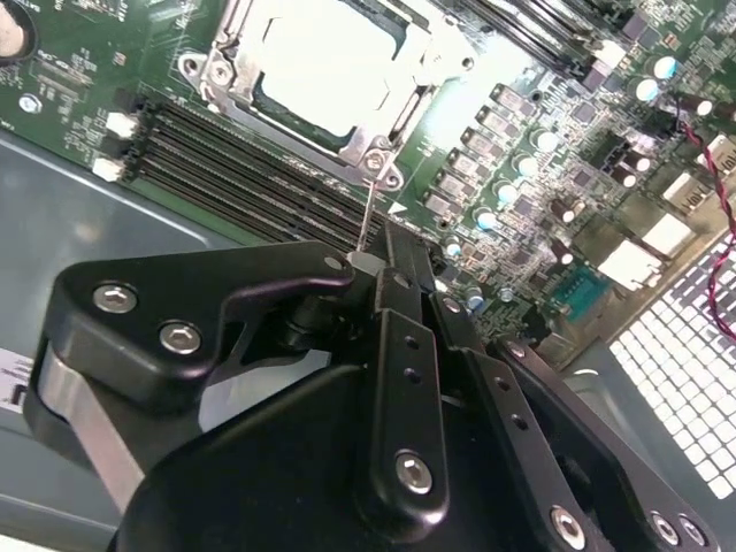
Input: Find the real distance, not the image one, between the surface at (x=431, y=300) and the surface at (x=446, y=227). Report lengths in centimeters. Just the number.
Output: 10.0
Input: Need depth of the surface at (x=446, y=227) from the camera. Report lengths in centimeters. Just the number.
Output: 21.7
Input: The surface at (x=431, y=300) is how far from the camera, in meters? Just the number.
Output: 0.124
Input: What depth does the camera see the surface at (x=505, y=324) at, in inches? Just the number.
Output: 9.7
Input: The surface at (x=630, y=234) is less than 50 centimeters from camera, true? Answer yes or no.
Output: yes
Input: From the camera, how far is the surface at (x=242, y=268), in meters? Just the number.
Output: 0.093
